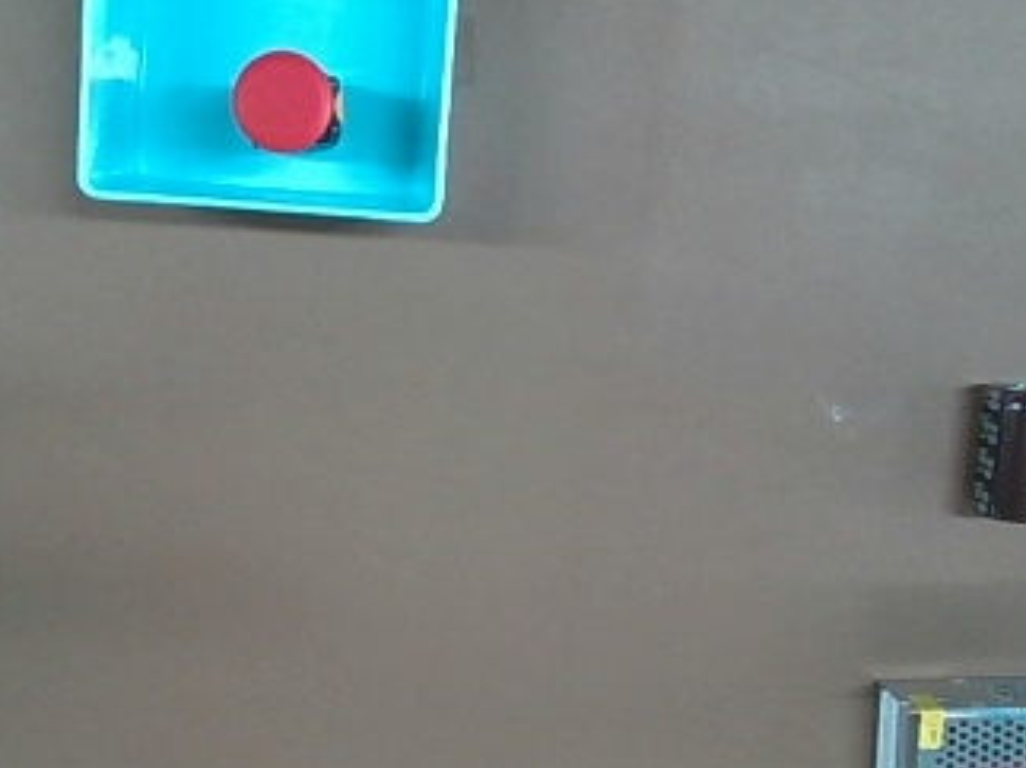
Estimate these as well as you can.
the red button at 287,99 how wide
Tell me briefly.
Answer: Looks like 3.9 centimeters.
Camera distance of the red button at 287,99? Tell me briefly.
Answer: Approximately 47.0 centimeters.
